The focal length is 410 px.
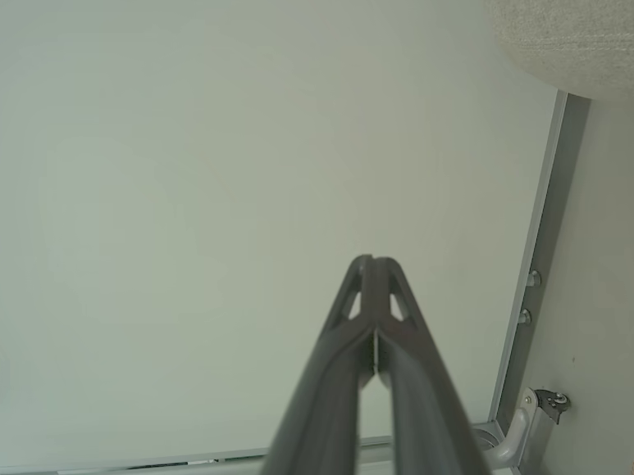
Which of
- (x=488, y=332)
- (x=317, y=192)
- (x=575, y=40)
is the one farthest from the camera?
(x=488, y=332)

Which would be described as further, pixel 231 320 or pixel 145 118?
pixel 231 320

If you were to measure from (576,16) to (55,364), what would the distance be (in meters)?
1.045

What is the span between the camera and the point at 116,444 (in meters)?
0.986

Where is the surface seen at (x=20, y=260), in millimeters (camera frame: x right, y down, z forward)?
(-546, 44, 790)

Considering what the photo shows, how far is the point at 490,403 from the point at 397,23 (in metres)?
0.908

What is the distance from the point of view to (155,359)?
88.8 centimetres

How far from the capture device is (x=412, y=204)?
770 millimetres

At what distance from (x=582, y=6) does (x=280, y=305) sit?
2.369 ft

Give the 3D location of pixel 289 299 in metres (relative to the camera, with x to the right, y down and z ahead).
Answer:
(-0.059, 0.128, 0.844)

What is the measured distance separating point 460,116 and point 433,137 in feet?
0.190

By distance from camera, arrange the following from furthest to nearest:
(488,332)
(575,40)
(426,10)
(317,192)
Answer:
(488,332) > (317,192) > (426,10) > (575,40)

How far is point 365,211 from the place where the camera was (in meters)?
0.774

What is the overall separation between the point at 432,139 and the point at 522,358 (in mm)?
629

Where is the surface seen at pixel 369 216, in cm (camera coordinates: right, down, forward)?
(10.0, -4.1, 77.7)

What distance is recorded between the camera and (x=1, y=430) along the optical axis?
3.131 ft

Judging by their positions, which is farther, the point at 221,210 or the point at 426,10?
the point at 221,210

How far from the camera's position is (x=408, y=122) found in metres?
0.711

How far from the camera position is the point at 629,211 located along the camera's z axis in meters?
0.620

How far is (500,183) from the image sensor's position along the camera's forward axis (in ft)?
2.489

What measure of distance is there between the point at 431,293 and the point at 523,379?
15.44 inches

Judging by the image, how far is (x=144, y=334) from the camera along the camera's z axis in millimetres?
862

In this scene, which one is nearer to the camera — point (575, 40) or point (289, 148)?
point (575, 40)
